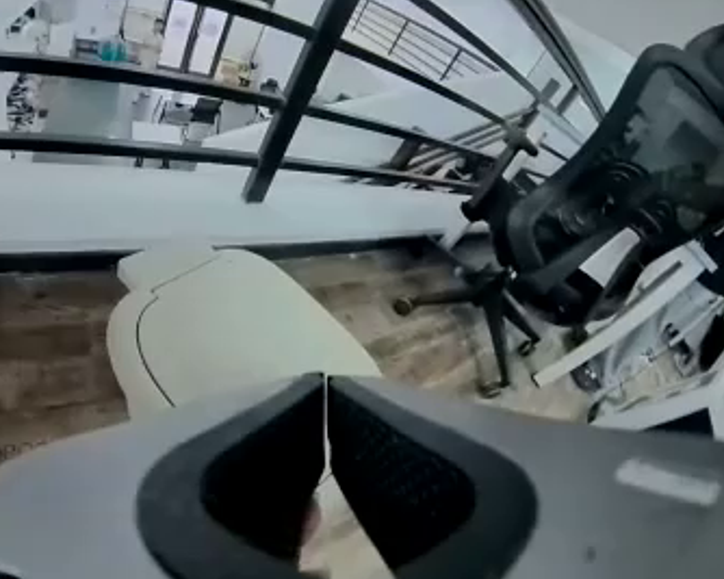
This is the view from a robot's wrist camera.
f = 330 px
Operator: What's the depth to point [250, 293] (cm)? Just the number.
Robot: 34.2
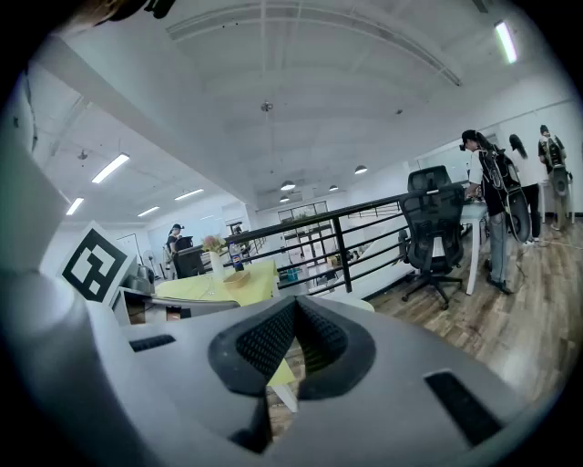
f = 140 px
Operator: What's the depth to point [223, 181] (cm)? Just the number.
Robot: 296.1
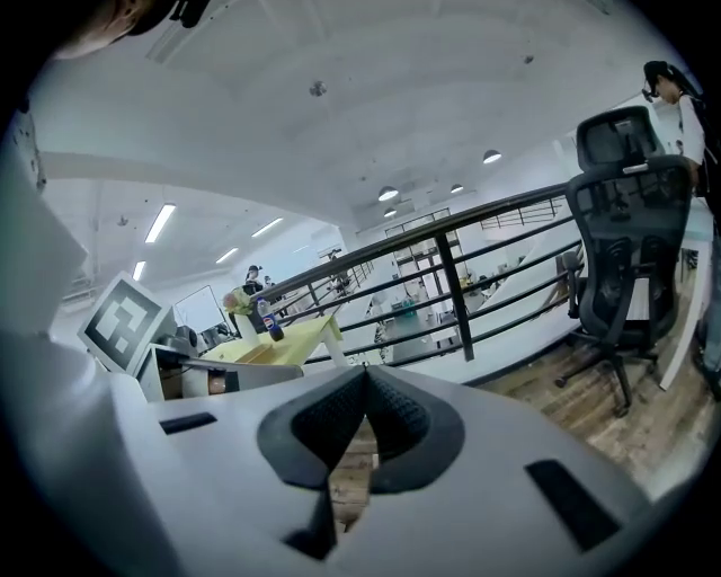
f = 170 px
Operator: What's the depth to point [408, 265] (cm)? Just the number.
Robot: 738.5
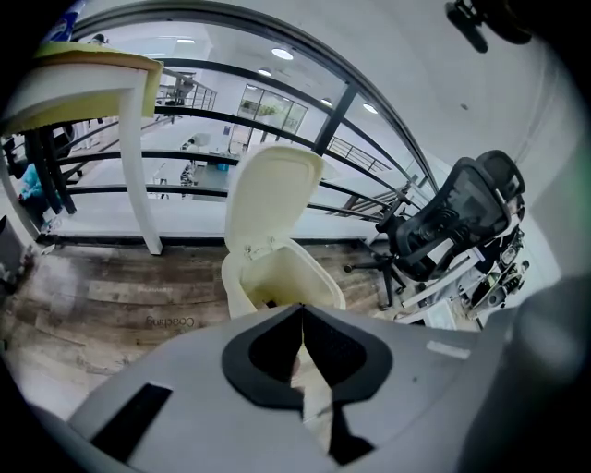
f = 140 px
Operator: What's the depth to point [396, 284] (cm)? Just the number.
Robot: 113.7
